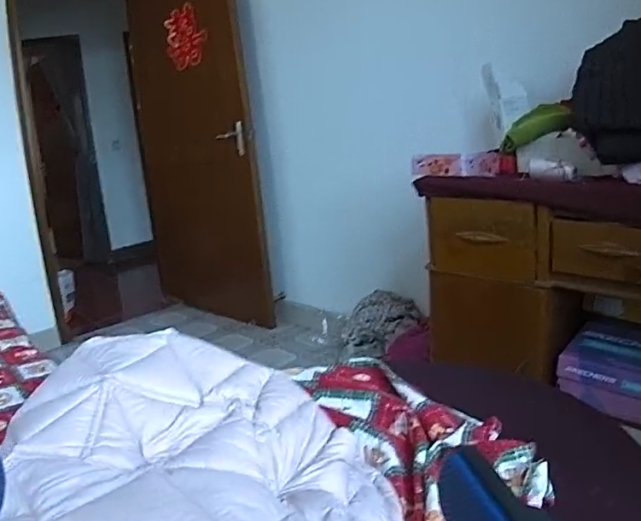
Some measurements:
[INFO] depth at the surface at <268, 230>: 104.1 inches.
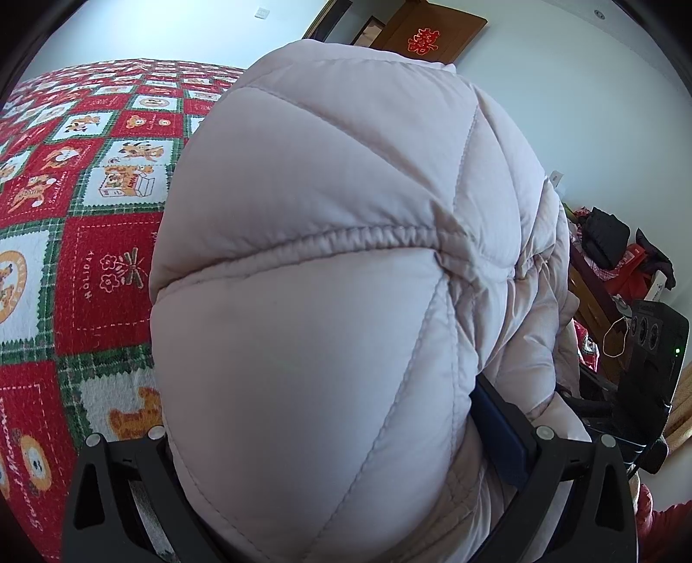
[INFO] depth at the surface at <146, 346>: 9.0 inches.
